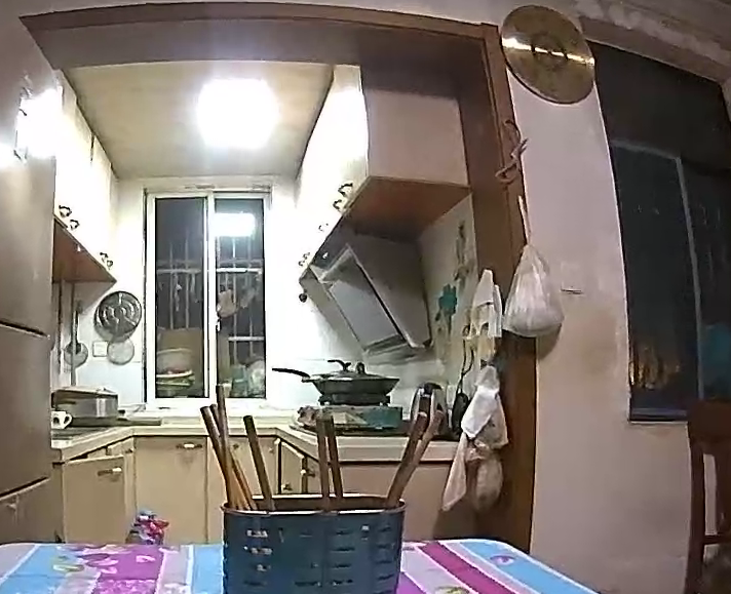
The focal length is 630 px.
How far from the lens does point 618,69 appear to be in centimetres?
220.6

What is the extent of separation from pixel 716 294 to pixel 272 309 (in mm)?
2649

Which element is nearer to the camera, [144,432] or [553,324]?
[553,324]

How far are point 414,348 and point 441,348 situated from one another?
16.7 centimetres

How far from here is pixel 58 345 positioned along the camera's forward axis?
11.006ft

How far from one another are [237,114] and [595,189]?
1.846 m

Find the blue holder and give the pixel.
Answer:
[312,588]

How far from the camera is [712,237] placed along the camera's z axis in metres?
2.195

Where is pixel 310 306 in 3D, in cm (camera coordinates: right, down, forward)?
(-33.7, 5.8, 389.8)

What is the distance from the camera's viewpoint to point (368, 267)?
2670 millimetres

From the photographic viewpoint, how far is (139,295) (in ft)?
12.095

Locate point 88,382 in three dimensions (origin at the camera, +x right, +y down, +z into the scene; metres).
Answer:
(-1.632, 0.479, 3.475)

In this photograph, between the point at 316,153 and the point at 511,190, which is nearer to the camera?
the point at 511,190

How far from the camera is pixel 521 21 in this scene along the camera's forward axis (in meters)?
1.964

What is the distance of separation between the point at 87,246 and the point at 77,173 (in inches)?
14.84

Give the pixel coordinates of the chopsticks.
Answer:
(258, 460)

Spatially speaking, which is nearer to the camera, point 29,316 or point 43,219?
point 29,316

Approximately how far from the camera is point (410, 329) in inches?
104.08

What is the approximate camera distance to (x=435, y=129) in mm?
2161
